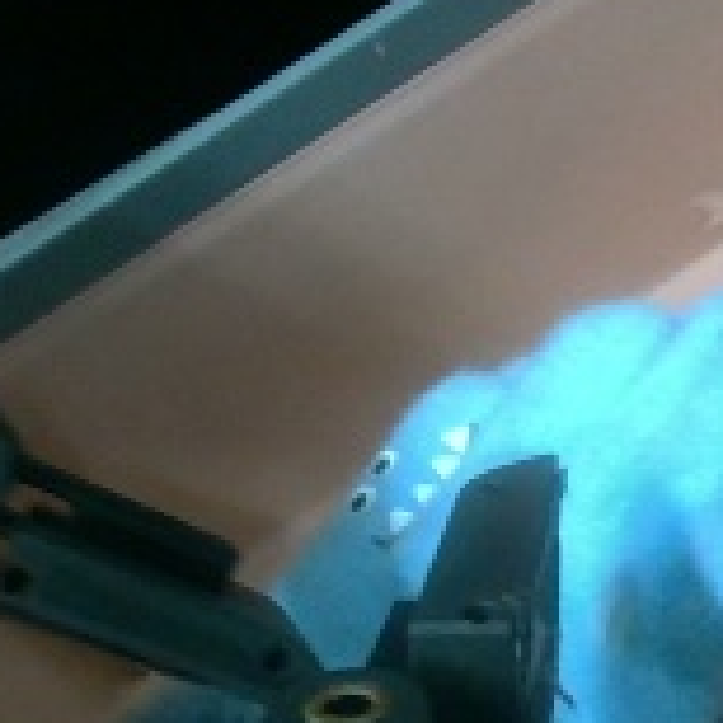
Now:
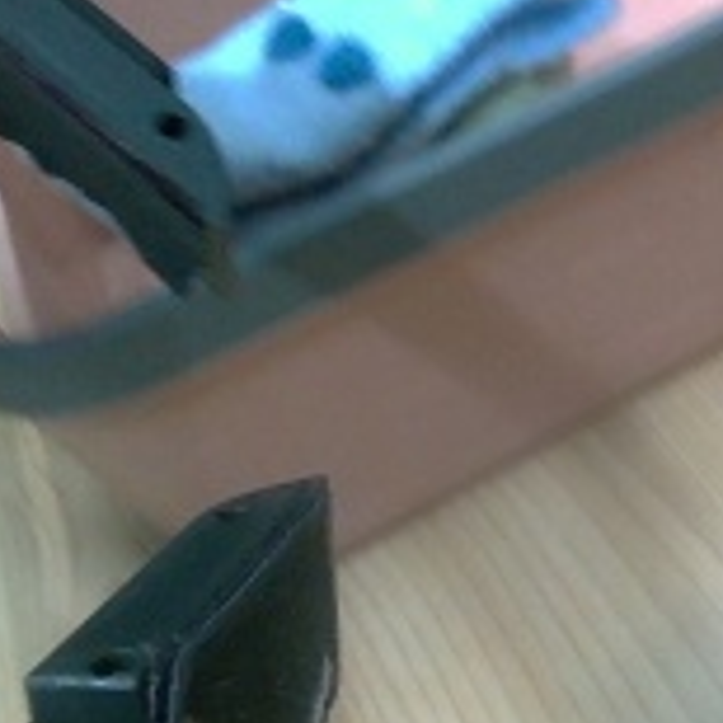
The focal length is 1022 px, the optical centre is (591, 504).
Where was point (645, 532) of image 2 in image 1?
out of view
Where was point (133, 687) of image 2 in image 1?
on the gripper
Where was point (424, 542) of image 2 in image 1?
out of view
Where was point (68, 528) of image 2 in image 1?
out of view
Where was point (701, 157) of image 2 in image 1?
out of view
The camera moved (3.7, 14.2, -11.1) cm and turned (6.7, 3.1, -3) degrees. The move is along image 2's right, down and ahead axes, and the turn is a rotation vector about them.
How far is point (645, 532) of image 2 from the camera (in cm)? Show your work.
Match in image 1: out of view, so can't triangulate
Depth by eye: about 22.3 cm
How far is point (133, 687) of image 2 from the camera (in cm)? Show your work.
Match in image 1: it moves with the camera, so can't triangulate
Depth by eye: about 5.2 cm
